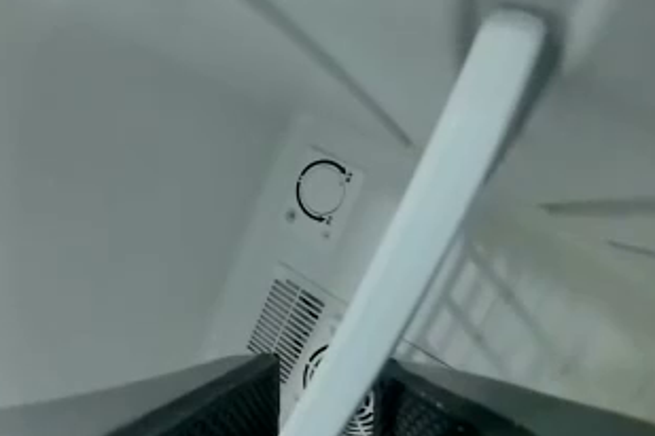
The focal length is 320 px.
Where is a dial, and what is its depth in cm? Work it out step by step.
Location: (321, 187)
Edges: (305, 217), (334, 160)
Apparent size = √((334 - 305)² + (217 - 160)²) = 64 px
Actual size ≈ 4.7 cm
Distance from the camera = focal length × actual size / apparent size = 320 × 4.7 / 64 = 23.5 cm
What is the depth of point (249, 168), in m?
0.223
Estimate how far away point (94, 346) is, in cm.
17.1
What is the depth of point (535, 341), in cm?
16.5
